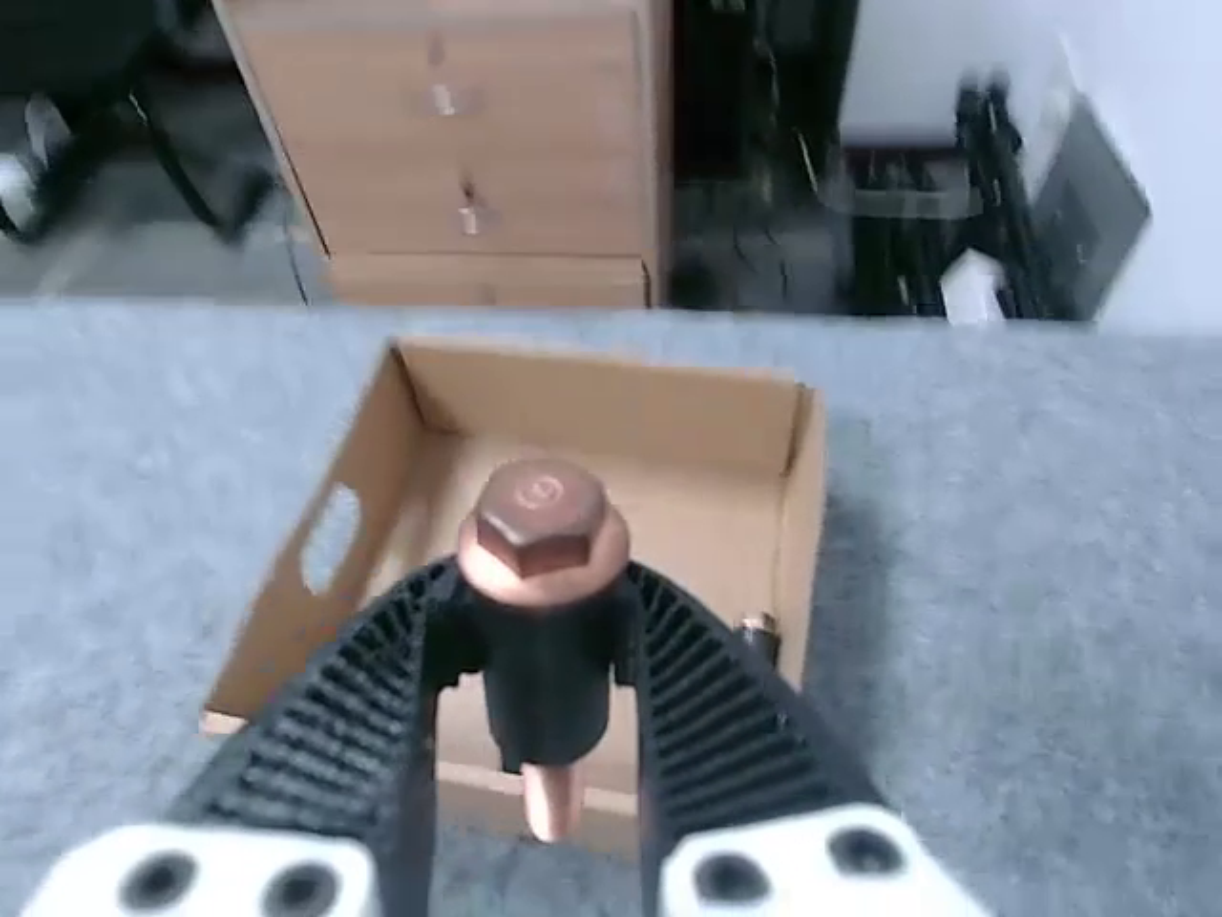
With respect to the camera, is the cardboard box @ (707,457) moved farther or closer when it's brought to the bolt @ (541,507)?
Options: closer | farther

closer

Estimate the width of the bolt: is it above 0.027 meters?
Options: Yes | No

No

